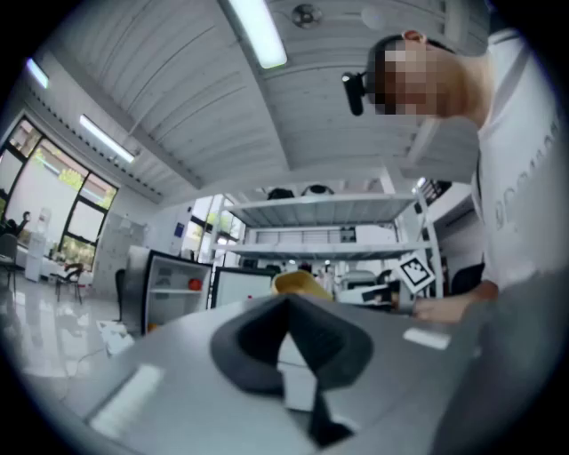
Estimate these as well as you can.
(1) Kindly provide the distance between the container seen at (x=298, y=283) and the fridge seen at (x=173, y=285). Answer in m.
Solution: 0.859 m.
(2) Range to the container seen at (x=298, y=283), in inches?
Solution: 11.4 in.
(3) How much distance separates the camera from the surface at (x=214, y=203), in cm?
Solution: 510.1 cm.
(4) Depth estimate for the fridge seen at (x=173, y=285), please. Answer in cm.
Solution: 66.4 cm.
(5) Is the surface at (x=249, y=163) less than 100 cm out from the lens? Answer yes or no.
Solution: No.
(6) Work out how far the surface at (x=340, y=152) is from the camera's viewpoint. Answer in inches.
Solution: 67.6 in.
